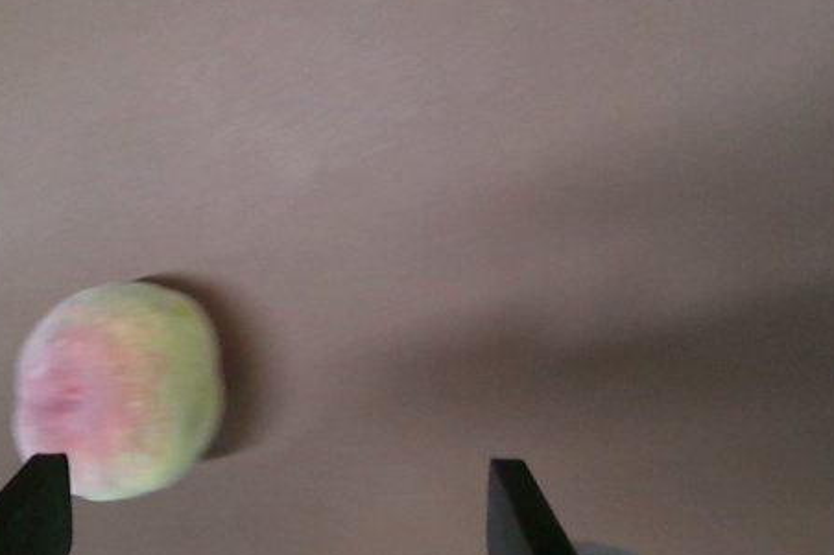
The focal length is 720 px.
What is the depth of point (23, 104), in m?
0.31
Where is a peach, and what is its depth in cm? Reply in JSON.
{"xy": [120, 388], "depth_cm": 23.9}
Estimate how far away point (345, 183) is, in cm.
27.4
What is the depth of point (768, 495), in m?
0.24
